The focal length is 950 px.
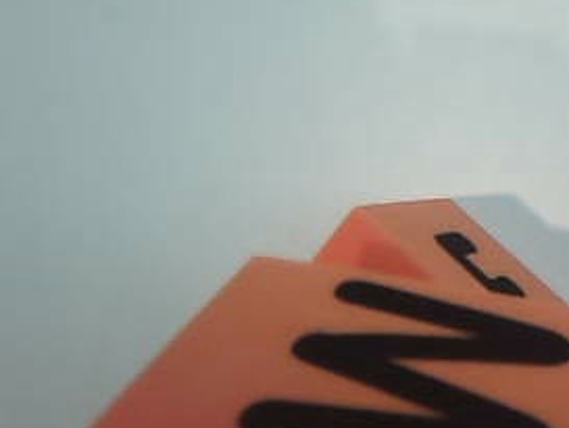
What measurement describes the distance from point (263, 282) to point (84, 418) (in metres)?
0.131

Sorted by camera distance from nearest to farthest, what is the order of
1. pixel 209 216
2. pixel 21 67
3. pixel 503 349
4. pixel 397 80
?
pixel 503 349
pixel 397 80
pixel 209 216
pixel 21 67

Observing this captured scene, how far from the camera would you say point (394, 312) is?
0.118 metres

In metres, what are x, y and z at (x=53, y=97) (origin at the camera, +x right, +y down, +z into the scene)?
(-0.055, -0.028, 0.240)

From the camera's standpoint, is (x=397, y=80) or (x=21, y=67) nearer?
(x=397, y=80)

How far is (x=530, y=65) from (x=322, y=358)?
10.1 cm

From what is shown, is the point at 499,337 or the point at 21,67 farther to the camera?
the point at 21,67

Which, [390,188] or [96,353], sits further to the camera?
[96,353]

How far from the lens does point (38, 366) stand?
0.246m

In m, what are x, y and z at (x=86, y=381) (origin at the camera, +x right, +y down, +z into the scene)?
(-0.046, 0.040, 0.240)

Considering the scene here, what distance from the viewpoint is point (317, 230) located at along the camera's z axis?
0.210 meters

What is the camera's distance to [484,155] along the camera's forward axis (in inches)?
7.55

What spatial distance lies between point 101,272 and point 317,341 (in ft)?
0.439

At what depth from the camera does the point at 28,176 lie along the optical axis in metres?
0.245

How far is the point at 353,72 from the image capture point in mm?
204

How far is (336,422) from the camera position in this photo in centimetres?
9.7

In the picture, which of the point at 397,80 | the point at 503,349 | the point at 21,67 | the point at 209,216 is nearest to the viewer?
the point at 503,349

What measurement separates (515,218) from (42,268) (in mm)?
119

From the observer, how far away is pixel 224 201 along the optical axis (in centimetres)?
22.0

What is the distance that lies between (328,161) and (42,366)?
0.091 metres

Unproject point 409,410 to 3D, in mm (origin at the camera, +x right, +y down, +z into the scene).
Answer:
(13, 20, 98)

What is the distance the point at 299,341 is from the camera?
0.111 m
